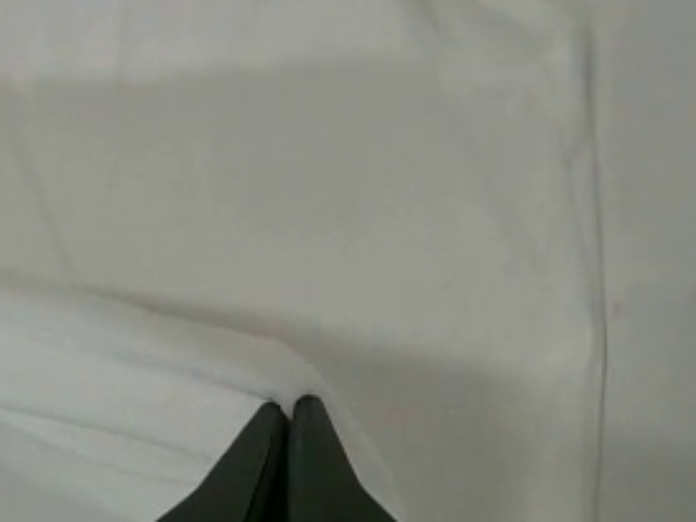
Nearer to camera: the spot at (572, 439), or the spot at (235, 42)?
spot at (572, 439)
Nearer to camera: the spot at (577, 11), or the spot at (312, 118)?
spot at (577, 11)
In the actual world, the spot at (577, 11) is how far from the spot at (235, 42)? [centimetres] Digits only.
11.2
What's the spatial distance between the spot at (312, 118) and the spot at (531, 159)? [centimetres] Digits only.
7.1
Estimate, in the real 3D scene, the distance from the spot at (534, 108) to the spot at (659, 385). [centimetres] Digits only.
7.2
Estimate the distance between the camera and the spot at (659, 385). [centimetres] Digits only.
22.7
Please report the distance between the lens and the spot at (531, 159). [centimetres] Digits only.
24.5
